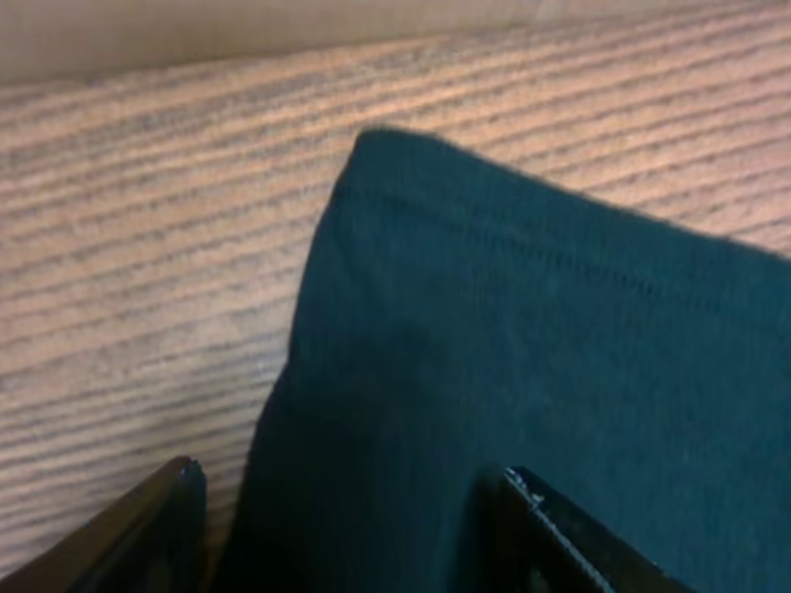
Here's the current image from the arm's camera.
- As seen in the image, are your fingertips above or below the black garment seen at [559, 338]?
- In the image, the fingertips are below the black garment seen at [559, 338].
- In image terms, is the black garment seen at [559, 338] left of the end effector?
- Nope
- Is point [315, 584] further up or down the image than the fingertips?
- Point [315, 584] is further down in the image.
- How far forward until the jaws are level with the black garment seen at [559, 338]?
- 3.2cm more.
